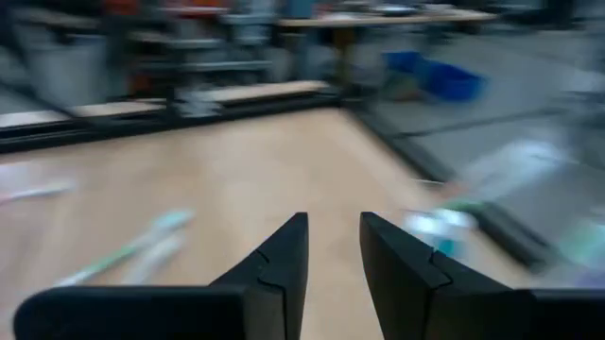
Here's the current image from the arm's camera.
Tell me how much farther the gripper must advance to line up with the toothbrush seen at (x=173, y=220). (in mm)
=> 254 millimetres
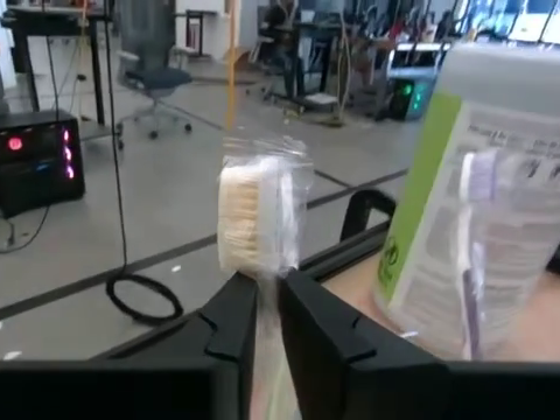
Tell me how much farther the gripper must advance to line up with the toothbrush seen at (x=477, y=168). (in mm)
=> 129 millimetres
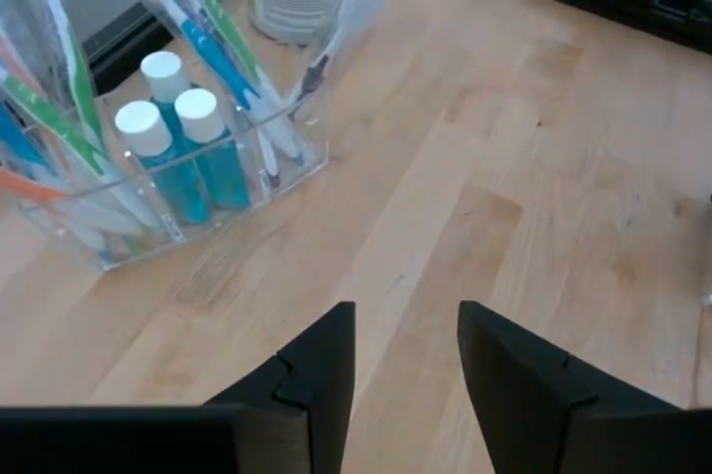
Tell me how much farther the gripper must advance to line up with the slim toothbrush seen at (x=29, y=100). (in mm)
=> 118 millimetres
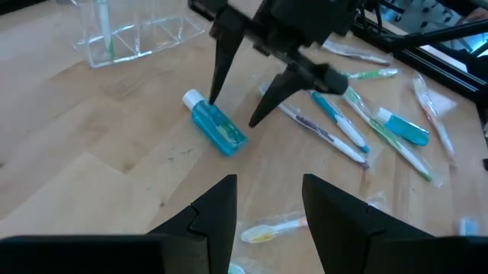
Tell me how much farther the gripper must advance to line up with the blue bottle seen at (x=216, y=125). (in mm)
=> 168 millimetres
